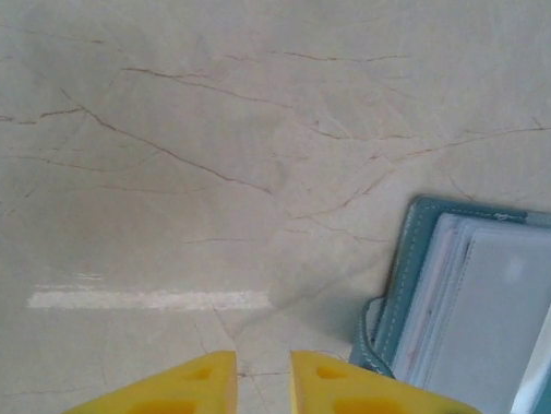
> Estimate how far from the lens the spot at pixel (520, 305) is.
About 17.8 centimetres from the camera.
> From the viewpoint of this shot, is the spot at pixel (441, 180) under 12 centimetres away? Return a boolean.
false
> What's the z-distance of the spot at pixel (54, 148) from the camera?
Close to 11.0 centimetres.
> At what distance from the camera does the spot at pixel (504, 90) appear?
About 15.9 centimetres.
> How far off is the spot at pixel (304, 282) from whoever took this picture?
15.1 centimetres or so.
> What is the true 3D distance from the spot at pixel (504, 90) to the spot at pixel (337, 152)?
~7.1 centimetres
